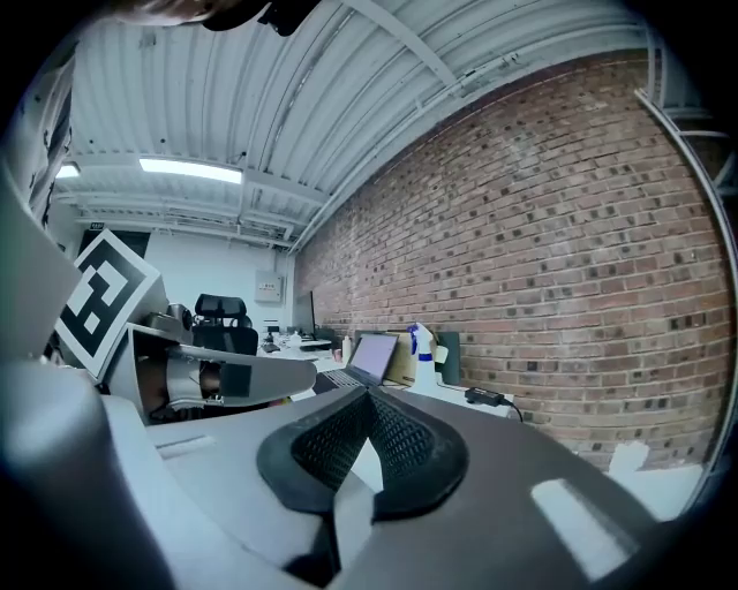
* **distance camera to the spray bottle @ (427, 345) (metres):** 0.37
* **distance the spray bottle @ (427, 345) to the spot at pixel (246, 193) (metres):** 2.73
* **deeper of the spot at pixel (489, 384) and the spot at pixel (246, 193):** spot at pixel (246, 193)
* **distance from camera to the spot at pixel (370, 218) (metres):** 1.45
* **lens-to-spot at pixel (388, 319) distance (metres):** 1.19
* **sensor-to-spot at pixel (362, 312) distance (metres):** 1.41
* **the spot at pixel (285, 263) z-depth (metres):** 3.01
* **line length the spot at pixel (489, 384) to the spot at pixel (370, 218) (metres):** 1.44
